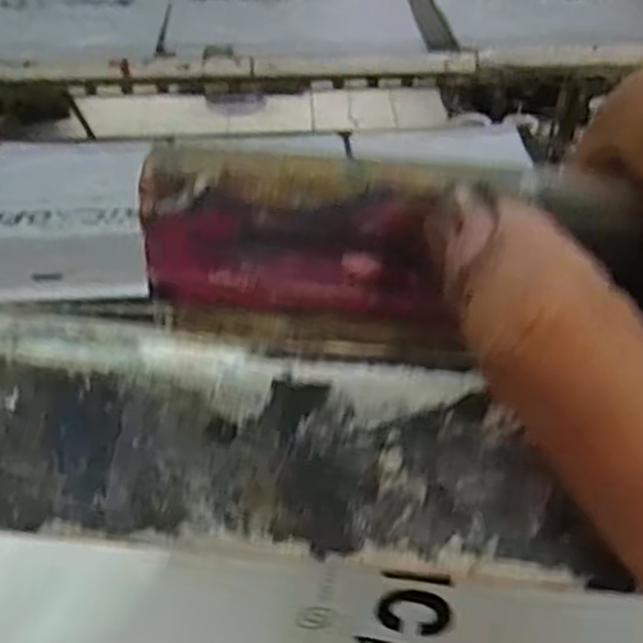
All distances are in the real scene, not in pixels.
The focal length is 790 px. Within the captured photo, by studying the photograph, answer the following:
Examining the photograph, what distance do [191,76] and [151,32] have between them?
0.447 ft

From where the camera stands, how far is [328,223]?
0.457 feet

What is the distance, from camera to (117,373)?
13.1cm

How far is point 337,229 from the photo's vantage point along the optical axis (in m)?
0.140

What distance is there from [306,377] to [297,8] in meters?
1.305

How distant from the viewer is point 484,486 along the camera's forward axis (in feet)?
0.417

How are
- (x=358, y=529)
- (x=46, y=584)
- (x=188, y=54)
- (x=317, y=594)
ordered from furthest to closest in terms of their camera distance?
(x=188, y=54), (x=317, y=594), (x=46, y=584), (x=358, y=529)

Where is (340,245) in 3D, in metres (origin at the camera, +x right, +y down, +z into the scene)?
(0.003, -0.014, 0.142)

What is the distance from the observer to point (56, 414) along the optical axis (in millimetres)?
132

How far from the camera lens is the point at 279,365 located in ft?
0.428

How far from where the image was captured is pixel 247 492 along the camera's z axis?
12.9cm

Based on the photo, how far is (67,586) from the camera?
1.217 ft

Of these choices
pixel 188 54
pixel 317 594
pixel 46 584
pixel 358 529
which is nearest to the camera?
pixel 358 529

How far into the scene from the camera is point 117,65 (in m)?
1.134

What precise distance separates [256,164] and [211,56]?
107.0 cm

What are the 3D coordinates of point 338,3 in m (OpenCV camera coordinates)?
(0.029, -0.535, 1.339)

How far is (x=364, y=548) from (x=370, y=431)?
19 millimetres

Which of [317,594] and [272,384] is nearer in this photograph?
[272,384]

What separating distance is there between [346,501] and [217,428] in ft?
0.080

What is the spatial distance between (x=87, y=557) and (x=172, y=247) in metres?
0.278

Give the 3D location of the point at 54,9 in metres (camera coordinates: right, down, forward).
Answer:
(-0.422, -0.493, 1.253)

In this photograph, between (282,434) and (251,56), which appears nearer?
(282,434)

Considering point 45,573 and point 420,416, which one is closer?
point 420,416
